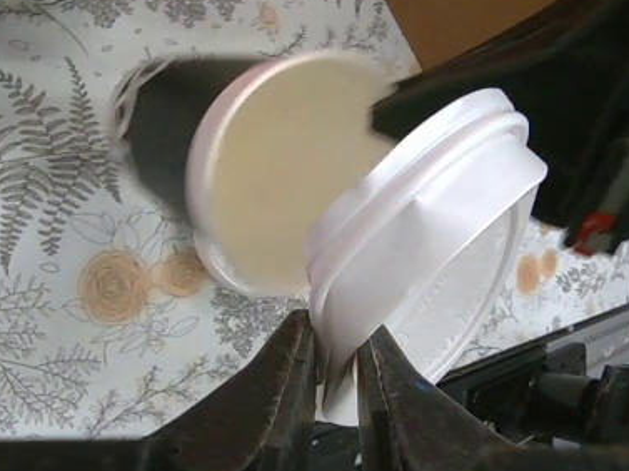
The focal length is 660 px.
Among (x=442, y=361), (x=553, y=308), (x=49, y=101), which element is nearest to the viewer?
(x=442, y=361)

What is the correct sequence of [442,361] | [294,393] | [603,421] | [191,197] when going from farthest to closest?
[603,421]
[191,197]
[442,361]
[294,393]

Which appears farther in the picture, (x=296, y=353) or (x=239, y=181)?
(x=239, y=181)

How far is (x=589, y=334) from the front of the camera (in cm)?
70.3

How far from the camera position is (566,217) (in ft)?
0.704

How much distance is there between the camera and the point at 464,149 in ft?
0.421

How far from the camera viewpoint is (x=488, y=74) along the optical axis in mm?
209

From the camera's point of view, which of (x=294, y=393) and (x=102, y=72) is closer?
(x=294, y=393)

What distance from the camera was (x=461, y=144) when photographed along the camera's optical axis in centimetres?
12.8

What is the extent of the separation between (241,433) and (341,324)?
2.04 inches

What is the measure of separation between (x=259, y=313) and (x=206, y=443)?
344 millimetres

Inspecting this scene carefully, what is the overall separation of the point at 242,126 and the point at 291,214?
52mm

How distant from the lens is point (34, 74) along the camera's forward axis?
0.325 metres

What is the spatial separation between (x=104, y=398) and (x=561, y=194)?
0.259 metres

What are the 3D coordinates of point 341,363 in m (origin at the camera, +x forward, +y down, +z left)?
(0.133, 0.026, -0.006)

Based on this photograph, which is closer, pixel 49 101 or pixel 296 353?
pixel 296 353

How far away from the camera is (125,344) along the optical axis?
0.360 m

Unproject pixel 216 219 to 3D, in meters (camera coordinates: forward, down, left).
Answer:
(0.208, -0.005, 0.031)

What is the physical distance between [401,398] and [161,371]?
0.304 meters

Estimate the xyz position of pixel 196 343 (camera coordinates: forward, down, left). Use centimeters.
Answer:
(38.8, 6.4, 7.0)

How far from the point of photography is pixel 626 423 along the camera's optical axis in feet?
1.682

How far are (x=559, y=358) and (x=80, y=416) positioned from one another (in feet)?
1.603

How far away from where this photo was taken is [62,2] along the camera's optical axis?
0.333 meters
